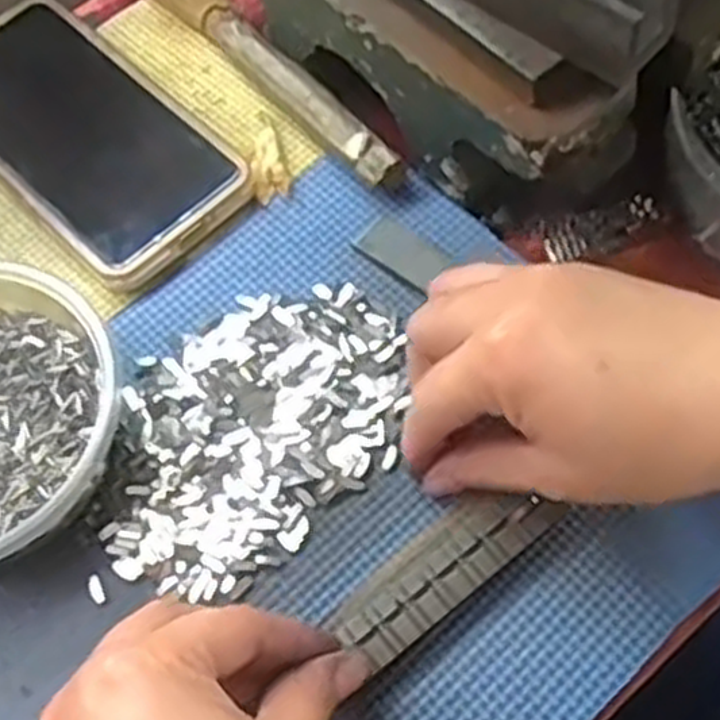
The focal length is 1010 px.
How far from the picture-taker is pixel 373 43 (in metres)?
0.388

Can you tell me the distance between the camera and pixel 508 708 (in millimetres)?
329

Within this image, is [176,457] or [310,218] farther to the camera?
[310,218]

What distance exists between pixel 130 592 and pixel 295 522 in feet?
0.201

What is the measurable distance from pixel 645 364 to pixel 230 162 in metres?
0.215

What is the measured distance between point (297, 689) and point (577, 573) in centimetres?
11.0

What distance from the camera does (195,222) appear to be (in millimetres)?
414

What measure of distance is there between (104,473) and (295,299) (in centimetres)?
9.9

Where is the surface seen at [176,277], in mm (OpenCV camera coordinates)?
(-74, -33, 416)

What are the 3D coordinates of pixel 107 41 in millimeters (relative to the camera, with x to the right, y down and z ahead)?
(-113, -142, 467)

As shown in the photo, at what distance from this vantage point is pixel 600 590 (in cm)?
33.8

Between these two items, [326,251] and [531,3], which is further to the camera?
[326,251]

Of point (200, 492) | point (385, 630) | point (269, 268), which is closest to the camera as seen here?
point (385, 630)

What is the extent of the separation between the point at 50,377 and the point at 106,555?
0.216 ft

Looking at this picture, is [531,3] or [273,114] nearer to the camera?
[531,3]

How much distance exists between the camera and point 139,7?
0.492m

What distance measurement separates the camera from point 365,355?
0.381m

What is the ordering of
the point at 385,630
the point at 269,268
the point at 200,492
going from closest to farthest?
the point at 385,630, the point at 200,492, the point at 269,268

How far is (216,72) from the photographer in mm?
467

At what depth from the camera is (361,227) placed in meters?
0.415

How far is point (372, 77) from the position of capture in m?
0.404

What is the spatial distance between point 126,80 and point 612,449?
28.0 centimetres

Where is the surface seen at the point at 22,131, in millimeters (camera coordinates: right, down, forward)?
(-144, -97, 443)
